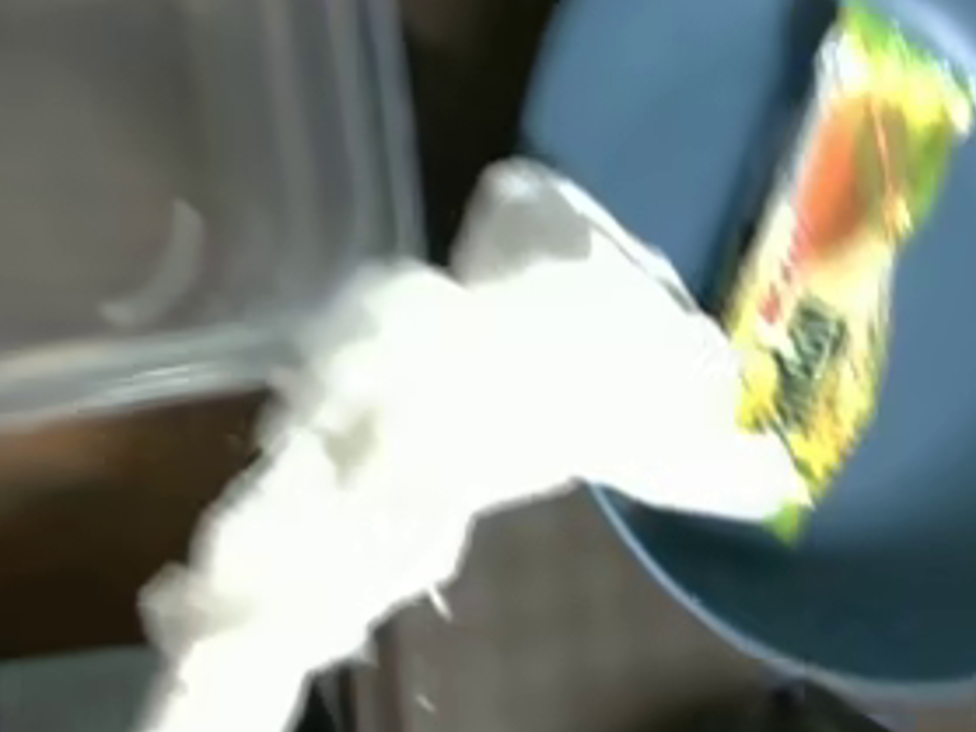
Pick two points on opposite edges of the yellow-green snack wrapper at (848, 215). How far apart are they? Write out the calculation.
True span ≈ 11.0 cm
Edge pixels: (772, 435), (912, 35)
Span in the image = √((912 − 772)² + (435 − 35)²) = 424 px
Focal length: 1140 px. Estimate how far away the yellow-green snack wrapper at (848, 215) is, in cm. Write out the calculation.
Depth = focal length × true span / span in the image = 1140 × 11.0 / 424 = 29.6 cm
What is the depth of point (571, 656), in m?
0.282
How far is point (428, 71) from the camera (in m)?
0.281
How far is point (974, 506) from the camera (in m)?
0.298
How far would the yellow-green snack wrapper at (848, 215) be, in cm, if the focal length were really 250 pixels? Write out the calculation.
Depth = focal length × true span / span in the image = 250 × 11.0 / 424 = 6.5 cm
